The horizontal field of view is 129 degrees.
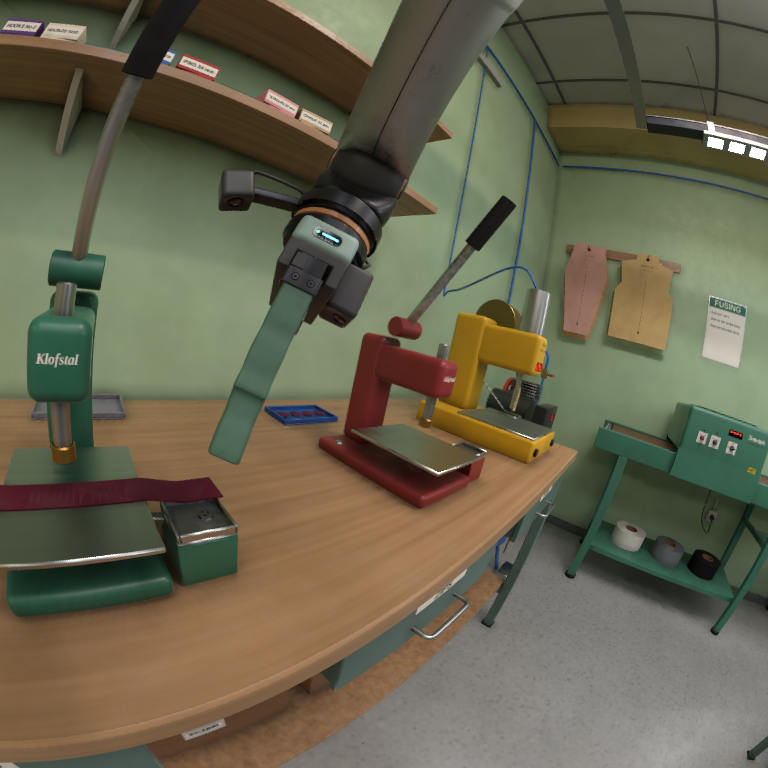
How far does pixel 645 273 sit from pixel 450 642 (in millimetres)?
2437

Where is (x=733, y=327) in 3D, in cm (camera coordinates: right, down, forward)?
(230.8, -37.3, 137.7)

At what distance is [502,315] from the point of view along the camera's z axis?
1.049m

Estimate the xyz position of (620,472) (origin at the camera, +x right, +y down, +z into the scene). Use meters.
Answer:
(1.247, 0.467, 1.456)

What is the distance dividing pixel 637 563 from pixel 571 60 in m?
3.140

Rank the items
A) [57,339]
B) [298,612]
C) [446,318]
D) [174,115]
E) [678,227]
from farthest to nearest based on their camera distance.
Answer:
1. [678,227]
2. [446,318]
3. [174,115]
4. [298,612]
5. [57,339]

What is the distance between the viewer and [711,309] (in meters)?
1.486

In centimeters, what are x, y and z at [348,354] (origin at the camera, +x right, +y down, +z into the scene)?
(-11.6, -9.6, 110.5)

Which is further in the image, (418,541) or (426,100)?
(418,541)

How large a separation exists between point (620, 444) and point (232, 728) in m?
1.931

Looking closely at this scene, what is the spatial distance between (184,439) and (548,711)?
143.6 cm

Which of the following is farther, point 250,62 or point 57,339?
point 250,62

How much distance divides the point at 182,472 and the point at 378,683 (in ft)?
2.456

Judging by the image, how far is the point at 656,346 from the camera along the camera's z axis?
5.677 feet

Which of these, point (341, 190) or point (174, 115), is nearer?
point (341, 190)

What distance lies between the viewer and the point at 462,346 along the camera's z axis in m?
1.036

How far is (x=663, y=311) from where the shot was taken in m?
1.687

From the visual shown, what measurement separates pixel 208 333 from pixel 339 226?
670mm

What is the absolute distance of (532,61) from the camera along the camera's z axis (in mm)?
1415

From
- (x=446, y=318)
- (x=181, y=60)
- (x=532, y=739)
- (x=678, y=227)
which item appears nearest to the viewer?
(x=181, y=60)

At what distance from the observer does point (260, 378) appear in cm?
16.5

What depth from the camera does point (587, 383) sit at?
2.124m

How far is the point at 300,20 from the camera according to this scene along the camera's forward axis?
41.1 cm
